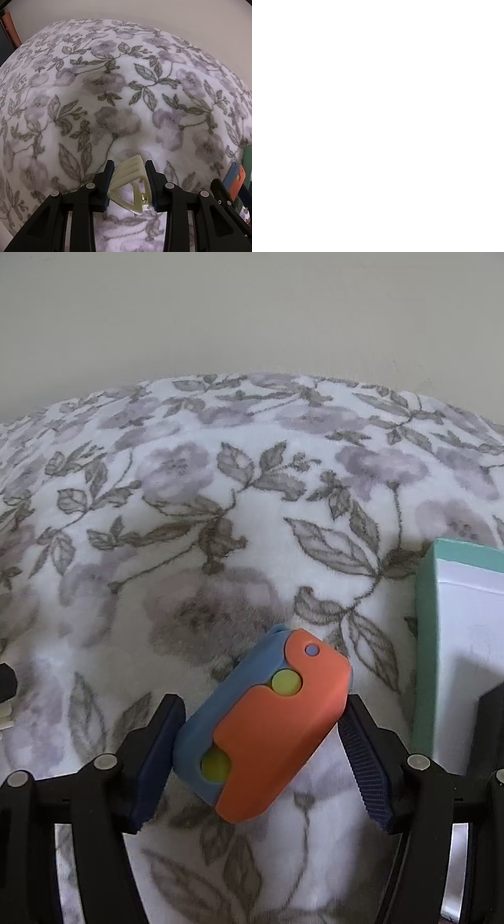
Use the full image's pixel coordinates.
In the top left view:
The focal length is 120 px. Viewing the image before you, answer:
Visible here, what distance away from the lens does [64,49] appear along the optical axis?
0.773ft

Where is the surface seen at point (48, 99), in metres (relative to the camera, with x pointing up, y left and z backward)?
(0.050, 0.140, -0.180)

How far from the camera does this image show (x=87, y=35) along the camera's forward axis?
0.850 ft

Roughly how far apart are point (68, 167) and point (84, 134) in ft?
0.173

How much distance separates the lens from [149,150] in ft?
0.509

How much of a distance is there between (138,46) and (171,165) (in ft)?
0.852

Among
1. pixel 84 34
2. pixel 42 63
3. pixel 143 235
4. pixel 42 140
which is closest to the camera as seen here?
pixel 143 235

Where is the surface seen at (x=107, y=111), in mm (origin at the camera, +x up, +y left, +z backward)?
(22, 27, -173)

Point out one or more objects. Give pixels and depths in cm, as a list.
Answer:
- floral blanket (129, 87): 18.9 cm

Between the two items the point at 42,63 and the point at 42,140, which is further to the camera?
the point at 42,63

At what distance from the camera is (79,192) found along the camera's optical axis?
0.065 m

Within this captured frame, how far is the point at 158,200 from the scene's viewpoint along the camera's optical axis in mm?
63

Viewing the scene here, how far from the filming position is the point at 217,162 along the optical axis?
0.149m

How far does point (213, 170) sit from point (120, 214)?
6.28 inches

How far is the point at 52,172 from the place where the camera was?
0.455ft

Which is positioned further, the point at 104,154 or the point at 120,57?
the point at 120,57

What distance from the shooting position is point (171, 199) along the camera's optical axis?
6.1 centimetres

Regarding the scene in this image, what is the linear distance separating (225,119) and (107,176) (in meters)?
0.239
